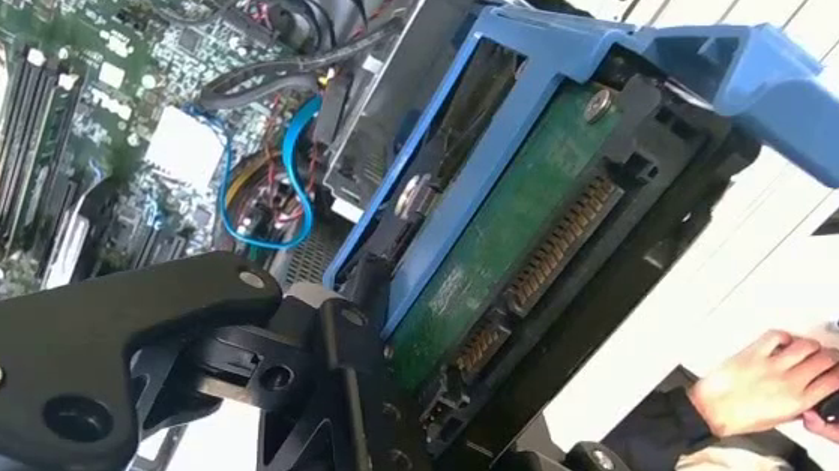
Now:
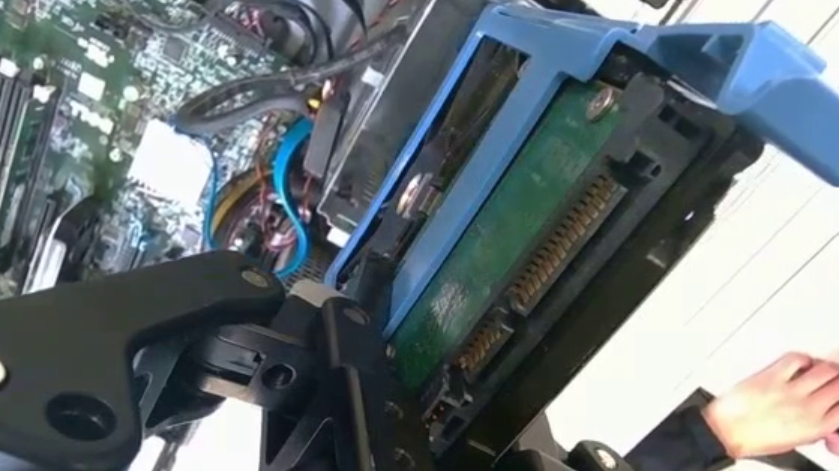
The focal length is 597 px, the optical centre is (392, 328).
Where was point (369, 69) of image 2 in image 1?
[370, 57]
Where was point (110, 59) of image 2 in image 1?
[129, 50]
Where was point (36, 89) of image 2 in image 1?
[62, 77]
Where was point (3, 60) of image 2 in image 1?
[32, 50]
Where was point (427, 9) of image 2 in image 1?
[420, 1]
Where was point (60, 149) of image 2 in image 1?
[82, 134]
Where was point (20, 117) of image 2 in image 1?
[46, 104]
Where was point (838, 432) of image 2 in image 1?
[815, 410]
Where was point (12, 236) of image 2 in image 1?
[36, 215]
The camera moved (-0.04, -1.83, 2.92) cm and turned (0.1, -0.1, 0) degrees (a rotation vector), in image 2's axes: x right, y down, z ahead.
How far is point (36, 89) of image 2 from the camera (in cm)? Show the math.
In image 1: (62, 77)
Lens distortion: small
Corrected for the turn = (62, 77) rotated by (-0.1, 0.1, 0) degrees = (64, 78)
Parallax in x = 64 - 36 = 28 px
Pixels from centre = 64 - 392 = -328 px
Depth = (focal length * move right - pixels from centre * move ahead) / parallax = (597 * (-0.04) - (-328) * 2.92) / 28 = (-23.88 - (-957.76)) / 28 = 933.88 / 28 = 33.4 cm
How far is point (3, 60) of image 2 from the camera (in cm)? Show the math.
In image 1: (32, 50)
Lens distortion: small
Corrected for the turn = (32, 50) rotated by (-0.1, 0.1, 0) degrees = (34, 52)
Parallax in x = 34 - 3 = 31 px
Pixels from centre = 34 - 392 = -358 px
Depth = (focal length * move right - pixels from centre * move ahead) / parallax = (597 * (-0.04) - (-358) * 2.92) / 31 = (-23.88 - (-1045.36)) / 31 = 1021.48 / 31 = 33.0 cm
